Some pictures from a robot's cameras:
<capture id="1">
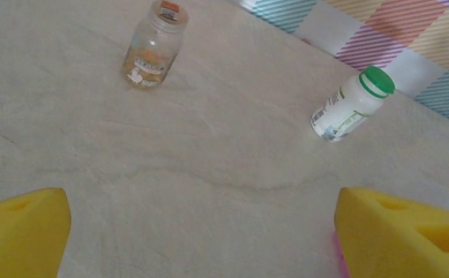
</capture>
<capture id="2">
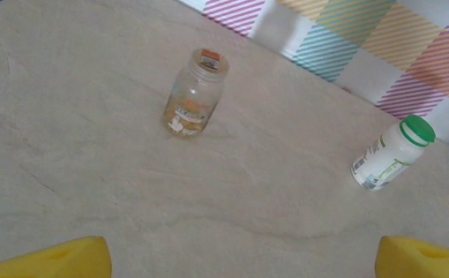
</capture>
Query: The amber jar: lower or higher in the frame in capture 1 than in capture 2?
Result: higher
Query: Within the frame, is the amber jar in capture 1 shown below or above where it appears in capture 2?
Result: above
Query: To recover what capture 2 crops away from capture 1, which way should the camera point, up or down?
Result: down
